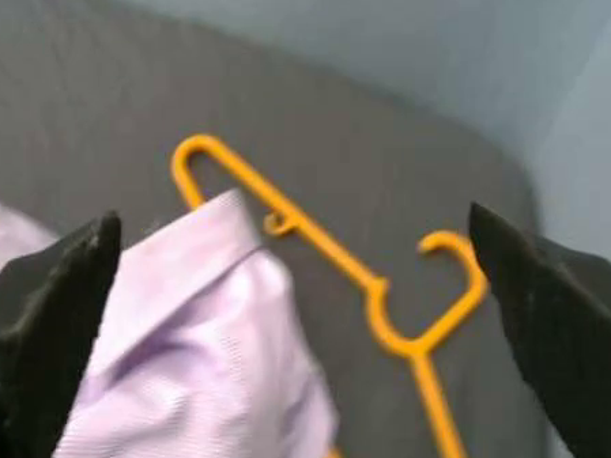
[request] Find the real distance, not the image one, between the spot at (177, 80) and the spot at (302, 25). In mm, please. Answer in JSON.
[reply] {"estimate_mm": 161}
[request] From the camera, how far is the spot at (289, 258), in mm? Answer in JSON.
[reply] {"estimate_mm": 391}
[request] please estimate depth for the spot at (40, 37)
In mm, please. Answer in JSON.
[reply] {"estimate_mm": 507}
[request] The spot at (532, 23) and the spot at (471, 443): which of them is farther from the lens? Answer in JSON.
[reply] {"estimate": "spot at (532, 23)"}
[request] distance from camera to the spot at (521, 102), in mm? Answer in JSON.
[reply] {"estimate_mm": 510}
